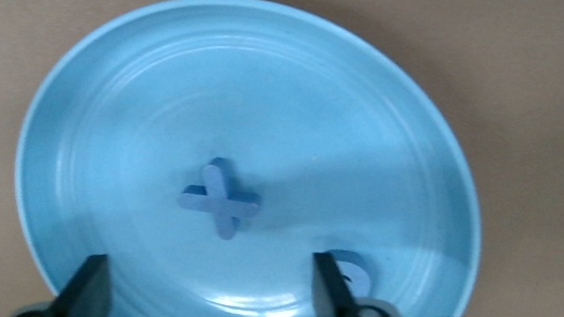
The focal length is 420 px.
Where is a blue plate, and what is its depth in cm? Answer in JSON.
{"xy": [109, 123], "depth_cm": 19.3}
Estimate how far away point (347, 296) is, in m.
0.120
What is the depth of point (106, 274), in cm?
14.8
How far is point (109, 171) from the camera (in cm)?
20.2
